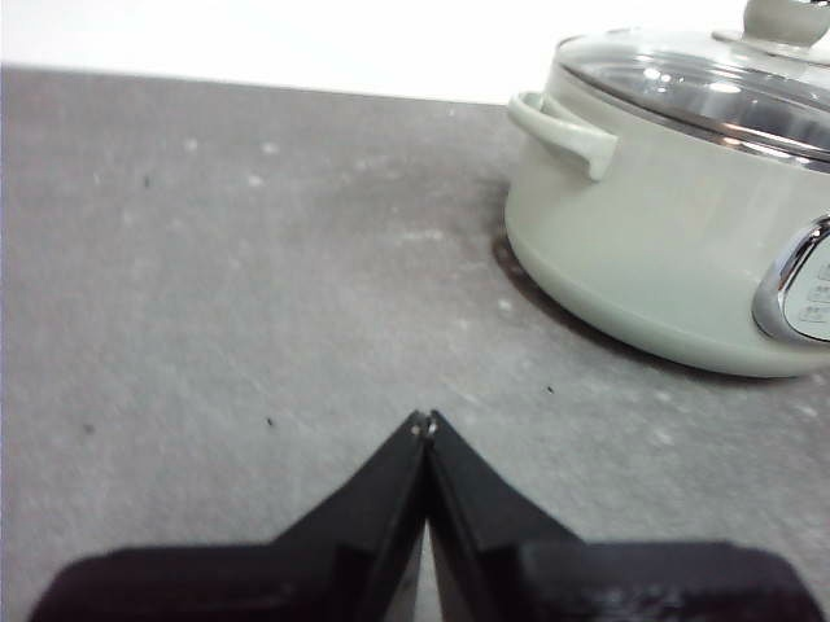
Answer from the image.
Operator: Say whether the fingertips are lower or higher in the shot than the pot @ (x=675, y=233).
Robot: In the shot, the fingertips appear lower than the pot @ (x=675, y=233).
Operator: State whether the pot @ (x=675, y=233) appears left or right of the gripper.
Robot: Easy: right.
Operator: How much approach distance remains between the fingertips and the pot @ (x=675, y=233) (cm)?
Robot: That'd be 17.2 centimeters.
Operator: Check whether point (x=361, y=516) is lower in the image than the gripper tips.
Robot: Yes.
